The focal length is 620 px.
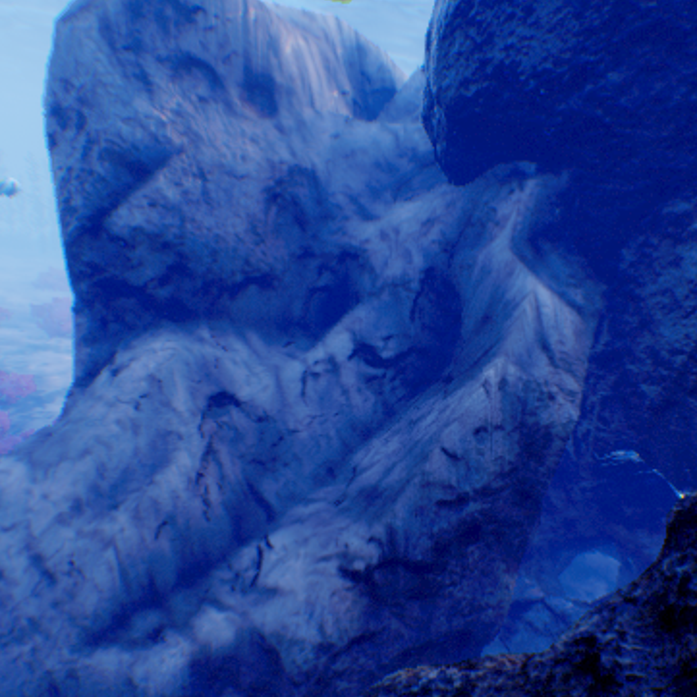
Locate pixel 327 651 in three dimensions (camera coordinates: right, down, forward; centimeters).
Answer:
(-15, 238, 470)

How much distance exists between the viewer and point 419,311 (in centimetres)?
686

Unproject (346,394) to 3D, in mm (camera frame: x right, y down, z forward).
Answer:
(14, 526, 6736)

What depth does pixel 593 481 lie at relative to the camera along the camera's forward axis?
6.85 metres

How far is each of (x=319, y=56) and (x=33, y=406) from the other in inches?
354

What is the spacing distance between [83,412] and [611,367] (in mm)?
5250

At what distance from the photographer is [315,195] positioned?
24.6 ft

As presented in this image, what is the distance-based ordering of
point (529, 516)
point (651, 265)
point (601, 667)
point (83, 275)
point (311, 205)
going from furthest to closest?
point (311, 205) → point (83, 275) → point (651, 265) → point (529, 516) → point (601, 667)

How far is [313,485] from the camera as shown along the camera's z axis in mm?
6268

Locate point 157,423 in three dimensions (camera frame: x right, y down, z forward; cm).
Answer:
(-173, 73, 602)

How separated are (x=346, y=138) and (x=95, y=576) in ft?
18.5

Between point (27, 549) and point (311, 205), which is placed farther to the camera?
point (311, 205)

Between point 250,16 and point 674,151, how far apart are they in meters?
4.78

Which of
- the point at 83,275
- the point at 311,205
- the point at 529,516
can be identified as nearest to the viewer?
the point at 529,516

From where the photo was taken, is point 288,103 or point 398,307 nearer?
point 398,307

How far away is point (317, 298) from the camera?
7.48m

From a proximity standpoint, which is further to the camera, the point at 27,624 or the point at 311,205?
the point at 311,205

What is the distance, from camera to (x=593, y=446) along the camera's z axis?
21.1ft

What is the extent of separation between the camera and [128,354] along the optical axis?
6.57 metres

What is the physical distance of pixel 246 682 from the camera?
4932 millimetres

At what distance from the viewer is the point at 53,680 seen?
5.10 m

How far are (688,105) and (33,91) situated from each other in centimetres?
7447

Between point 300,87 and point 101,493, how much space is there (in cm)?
513
